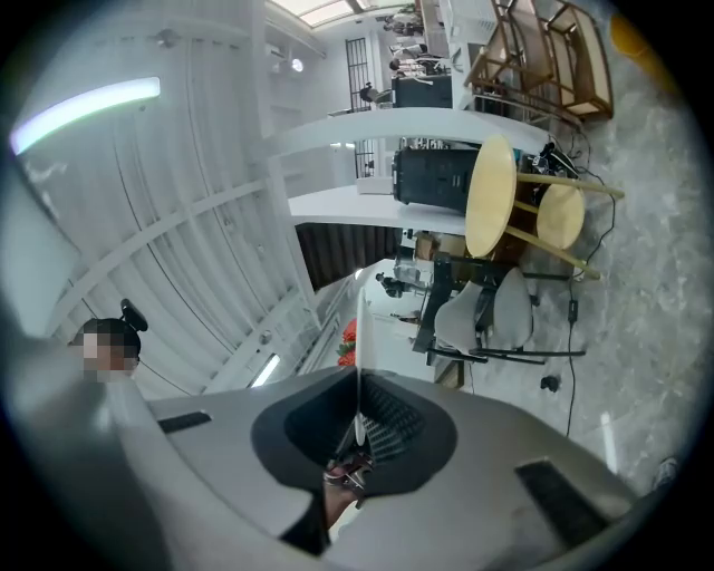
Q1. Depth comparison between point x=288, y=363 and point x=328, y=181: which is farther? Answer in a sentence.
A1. It's point x=328, y=181.

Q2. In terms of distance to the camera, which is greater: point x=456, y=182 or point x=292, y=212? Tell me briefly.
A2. Farther: point x=292, y=212

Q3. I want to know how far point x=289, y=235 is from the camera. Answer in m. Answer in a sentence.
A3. It's about 2.04m away.

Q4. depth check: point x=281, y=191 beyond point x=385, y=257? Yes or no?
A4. no

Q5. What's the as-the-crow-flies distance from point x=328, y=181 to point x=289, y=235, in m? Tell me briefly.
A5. Around 5.27m, point to point.

